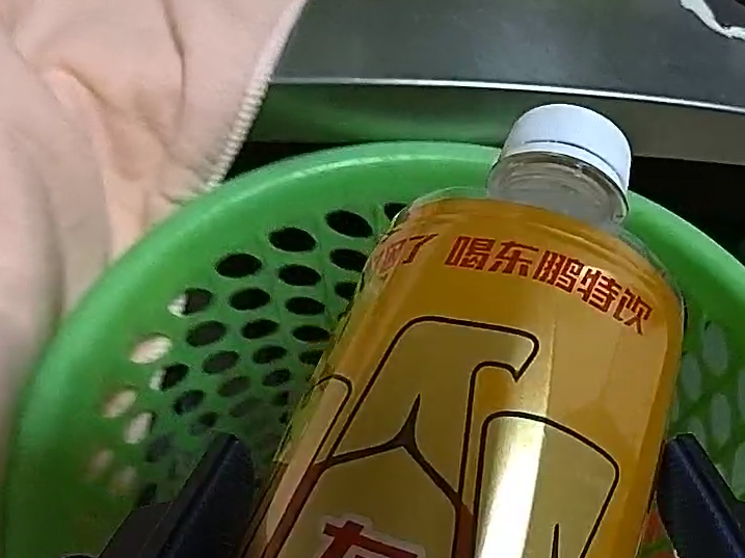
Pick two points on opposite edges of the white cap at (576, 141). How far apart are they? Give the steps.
True size ≈ 2.6 cm
Opposite edges: (515, 122), (631, 159)
Size in the image = sqrt((631 - 515)^2 + (159 - 122)^2) = 122 px
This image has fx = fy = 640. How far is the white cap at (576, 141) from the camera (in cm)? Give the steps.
Depth = focal length * true size / size in the image = 640 * 2.6 / 122 = 13.6 cm
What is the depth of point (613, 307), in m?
0.103
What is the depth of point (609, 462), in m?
0.093
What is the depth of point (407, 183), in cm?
24.2
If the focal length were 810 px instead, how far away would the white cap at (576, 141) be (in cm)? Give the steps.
Depth = focal length * true size / size in the image = 810 * 2.6 / 122 = 17.3 cm
